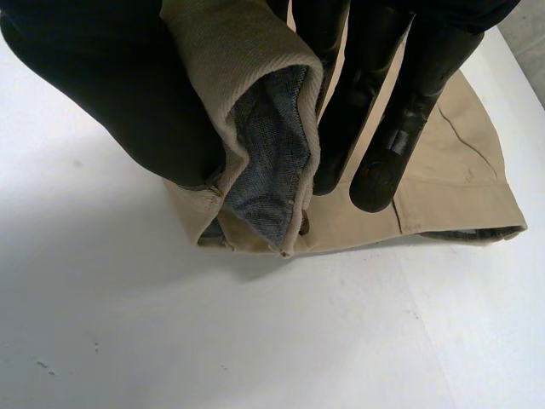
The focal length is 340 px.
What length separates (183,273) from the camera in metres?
0.157

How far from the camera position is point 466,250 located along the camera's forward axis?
0.276 metres

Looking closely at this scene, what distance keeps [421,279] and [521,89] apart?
49.9cm

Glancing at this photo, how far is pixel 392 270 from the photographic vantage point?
224 millimetres

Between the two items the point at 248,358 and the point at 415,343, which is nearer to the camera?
the point at 248,358

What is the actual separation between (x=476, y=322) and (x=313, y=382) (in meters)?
0.155

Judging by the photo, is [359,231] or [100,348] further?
[359,231]

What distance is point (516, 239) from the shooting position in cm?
33.0

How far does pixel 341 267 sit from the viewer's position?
20.2 cm

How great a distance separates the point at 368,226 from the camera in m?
0.218

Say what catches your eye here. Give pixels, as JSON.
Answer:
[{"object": "tan trousers", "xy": [256, 102]}]

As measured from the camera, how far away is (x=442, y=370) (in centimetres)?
21.3

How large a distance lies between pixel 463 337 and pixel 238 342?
172 millimetres

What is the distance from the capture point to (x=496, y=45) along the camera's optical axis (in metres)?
0.564

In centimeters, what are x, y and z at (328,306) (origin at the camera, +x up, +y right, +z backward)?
(-5.9, 3.3, -18.7)

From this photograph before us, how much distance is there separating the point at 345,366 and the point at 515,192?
320 millimetres

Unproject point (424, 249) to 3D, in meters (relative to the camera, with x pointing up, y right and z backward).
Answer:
(-0.035, 0.116, -0.249)

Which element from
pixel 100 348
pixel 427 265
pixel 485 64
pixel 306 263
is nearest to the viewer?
pixel 100 348
